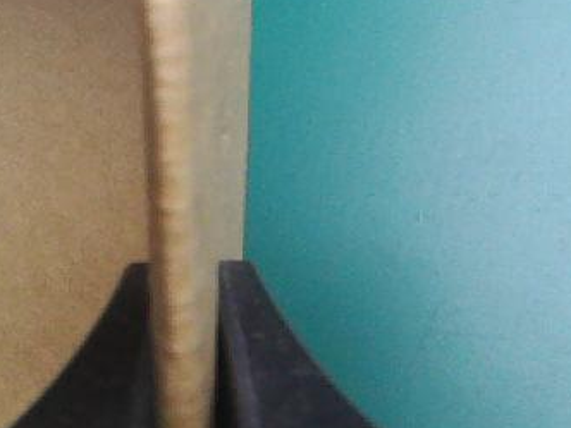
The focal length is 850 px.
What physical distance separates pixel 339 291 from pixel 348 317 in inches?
0.44

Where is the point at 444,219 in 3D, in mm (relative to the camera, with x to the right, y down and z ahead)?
(66, 1, 374)

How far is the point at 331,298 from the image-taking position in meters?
0.377

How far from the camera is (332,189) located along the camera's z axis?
1.268ft

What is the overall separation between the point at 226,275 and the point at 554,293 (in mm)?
272

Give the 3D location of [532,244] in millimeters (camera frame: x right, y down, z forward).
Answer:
(98, 11, 365)

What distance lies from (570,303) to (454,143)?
0.254ft

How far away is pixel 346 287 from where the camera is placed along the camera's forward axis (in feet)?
1.235

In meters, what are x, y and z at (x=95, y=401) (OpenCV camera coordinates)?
(-0.018, 0.018, 0.084)

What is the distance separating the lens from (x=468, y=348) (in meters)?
0.362

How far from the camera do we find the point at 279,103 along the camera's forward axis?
40.1 cm

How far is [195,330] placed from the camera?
0.090 m

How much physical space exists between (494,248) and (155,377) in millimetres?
294

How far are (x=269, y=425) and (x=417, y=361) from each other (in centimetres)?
29.0

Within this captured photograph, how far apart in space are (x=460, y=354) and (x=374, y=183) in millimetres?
78

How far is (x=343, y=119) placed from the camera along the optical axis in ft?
1.288

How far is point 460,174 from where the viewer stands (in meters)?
0.377

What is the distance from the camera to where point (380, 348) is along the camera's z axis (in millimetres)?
368
